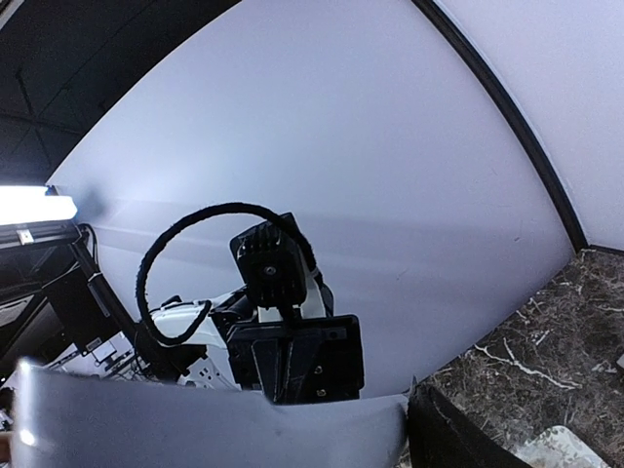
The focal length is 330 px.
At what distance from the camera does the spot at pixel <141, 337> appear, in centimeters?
~47.9 cm
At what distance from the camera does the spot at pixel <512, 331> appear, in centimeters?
~56.3 cm
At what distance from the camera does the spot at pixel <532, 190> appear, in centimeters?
~63.6 cm
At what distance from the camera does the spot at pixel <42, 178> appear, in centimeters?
~266.8 cm
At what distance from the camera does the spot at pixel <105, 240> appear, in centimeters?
~71.5 cm
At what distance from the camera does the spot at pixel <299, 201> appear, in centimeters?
~67.4 cm
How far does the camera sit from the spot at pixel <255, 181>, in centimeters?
~67.7 cm
